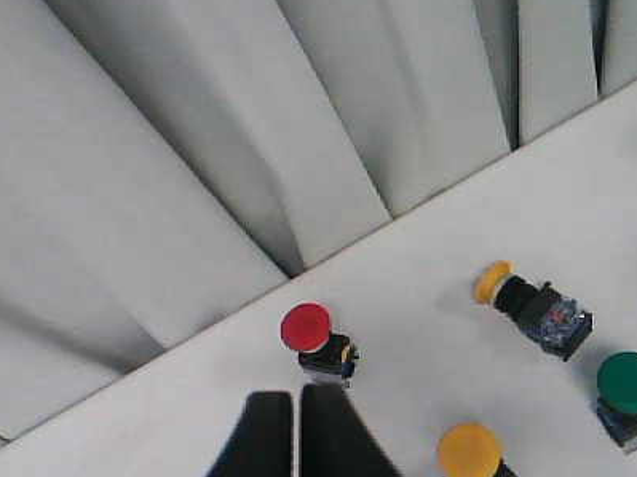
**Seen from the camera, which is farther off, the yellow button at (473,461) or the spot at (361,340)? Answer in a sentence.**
Given the yellow button at (473,461) and the spot at (361,340), the farther one from the lens is the spot at (361,340).

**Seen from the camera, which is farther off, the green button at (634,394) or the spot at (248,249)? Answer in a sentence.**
Given the green button at (634,394) and the spot at (248,249), the farther one from the lens is the spot at (248,249).

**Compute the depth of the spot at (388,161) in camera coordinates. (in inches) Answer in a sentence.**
Looking through the camera, the spot at (388,161) is about 25.1 inches away.

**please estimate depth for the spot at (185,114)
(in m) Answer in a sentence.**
From where the picture was taken, the spot at (185,114) is about 0.527 metres away.

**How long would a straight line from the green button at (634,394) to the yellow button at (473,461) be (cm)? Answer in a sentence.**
The distance separating the green button at (634,394) and the yellow button at (473,461) is roughly 10.1 centimetres.

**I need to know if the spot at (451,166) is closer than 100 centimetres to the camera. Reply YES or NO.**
YES

